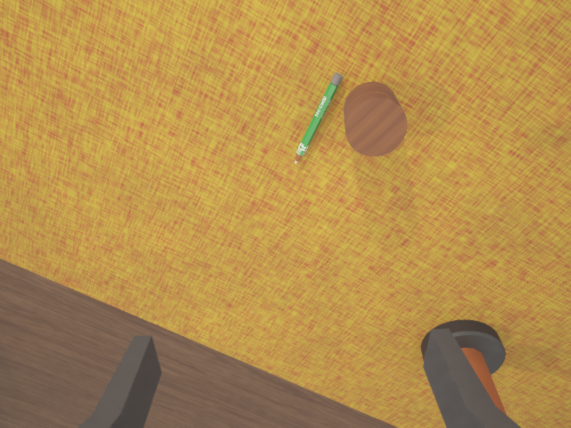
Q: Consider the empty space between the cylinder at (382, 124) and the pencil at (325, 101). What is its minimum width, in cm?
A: 1.1
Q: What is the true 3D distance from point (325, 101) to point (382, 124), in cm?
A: 6.0
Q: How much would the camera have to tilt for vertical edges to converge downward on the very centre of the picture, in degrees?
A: 32
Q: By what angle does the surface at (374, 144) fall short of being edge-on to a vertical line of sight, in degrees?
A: 90
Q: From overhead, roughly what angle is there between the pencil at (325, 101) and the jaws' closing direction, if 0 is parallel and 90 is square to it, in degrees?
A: 65
